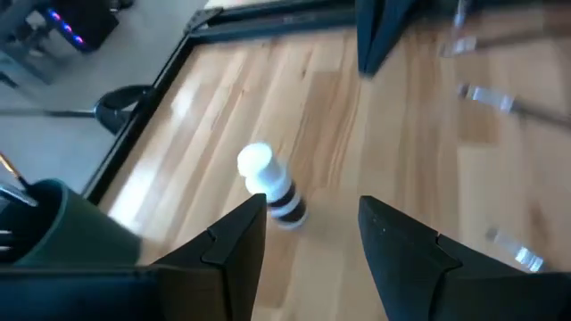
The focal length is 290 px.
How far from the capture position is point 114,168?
0.394 metres

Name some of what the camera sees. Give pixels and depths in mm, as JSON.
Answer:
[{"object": "black-and-white striped paint bottle", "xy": [271, 186], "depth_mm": 215}]

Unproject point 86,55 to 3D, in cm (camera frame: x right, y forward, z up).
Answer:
(-195.9, 279.6, 104.7)

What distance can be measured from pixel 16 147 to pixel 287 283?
2.868 m

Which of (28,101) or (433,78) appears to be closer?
(433,78)

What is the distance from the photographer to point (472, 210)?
23.6 cm

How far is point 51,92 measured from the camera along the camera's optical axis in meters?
2.574

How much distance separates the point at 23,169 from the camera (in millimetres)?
2006

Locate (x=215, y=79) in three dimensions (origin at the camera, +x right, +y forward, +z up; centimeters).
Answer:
(-11.1, 44.8, 12.9)

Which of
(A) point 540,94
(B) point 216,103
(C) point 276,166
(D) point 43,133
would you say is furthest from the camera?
(D) point 43,133

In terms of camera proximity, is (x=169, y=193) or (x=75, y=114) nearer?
(x=169, y=193)

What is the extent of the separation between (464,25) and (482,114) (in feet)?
0.471

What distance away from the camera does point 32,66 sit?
2.614m

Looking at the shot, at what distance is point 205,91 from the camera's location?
0.438m

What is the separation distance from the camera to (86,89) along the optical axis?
2409 mm

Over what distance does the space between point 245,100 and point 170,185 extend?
14.9 centimetres

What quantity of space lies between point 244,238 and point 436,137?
265 mm

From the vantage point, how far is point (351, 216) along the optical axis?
264 mm
